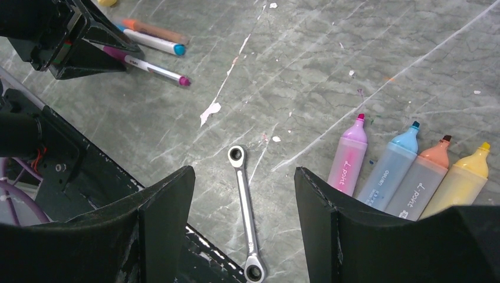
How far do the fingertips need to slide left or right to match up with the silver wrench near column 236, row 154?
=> 1.4 centimetres to the left
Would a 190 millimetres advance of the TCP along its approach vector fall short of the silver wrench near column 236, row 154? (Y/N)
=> N
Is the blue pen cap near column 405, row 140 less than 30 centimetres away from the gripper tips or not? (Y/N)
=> Y
